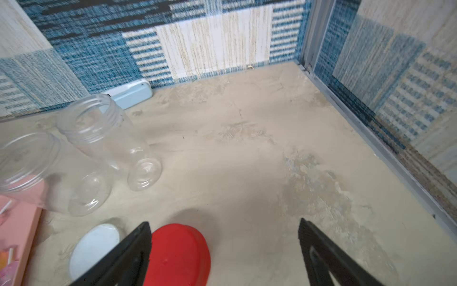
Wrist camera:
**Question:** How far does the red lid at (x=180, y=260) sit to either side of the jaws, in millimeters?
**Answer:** left by 44

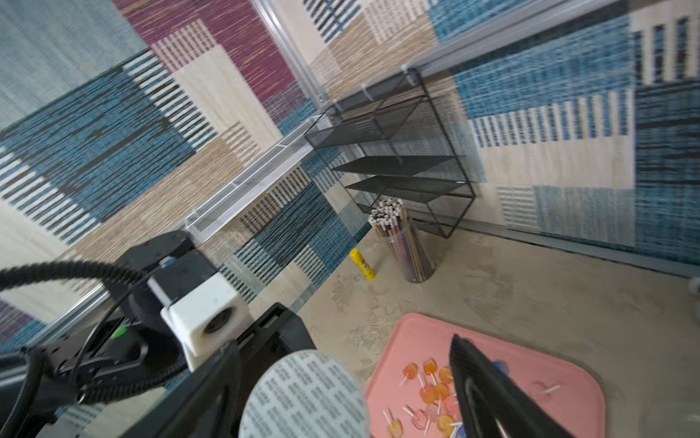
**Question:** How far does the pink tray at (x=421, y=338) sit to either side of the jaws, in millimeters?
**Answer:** right by 145

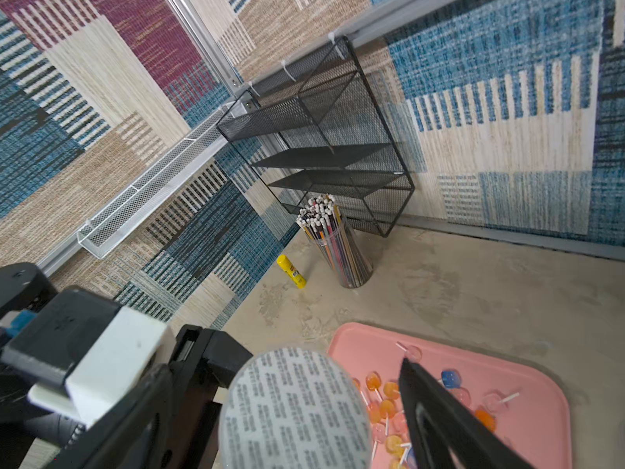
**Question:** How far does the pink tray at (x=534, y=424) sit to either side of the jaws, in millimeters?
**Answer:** right by 278

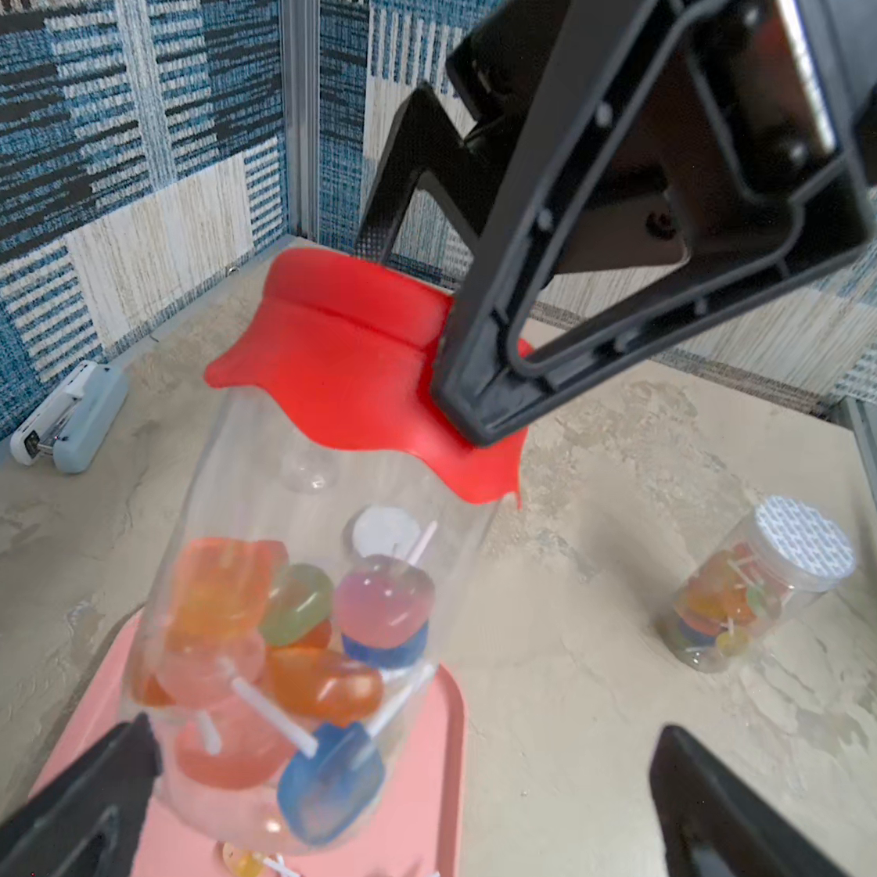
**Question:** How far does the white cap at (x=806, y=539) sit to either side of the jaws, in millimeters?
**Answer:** right by 228

